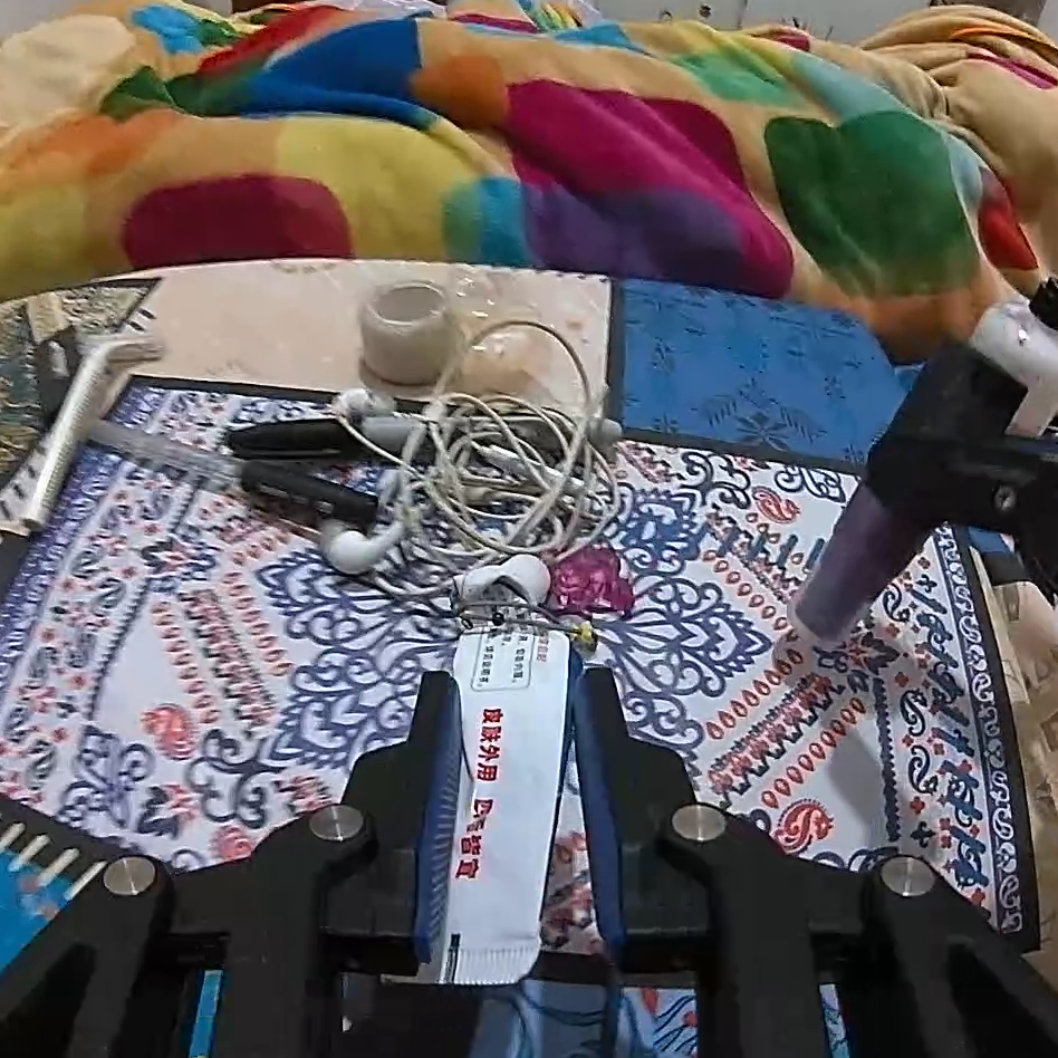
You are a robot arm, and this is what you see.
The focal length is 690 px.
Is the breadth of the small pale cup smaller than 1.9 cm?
No.

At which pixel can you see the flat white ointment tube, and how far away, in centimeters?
(502, 794), 10.1 cm

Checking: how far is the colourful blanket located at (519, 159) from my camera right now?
~34.6 cm.

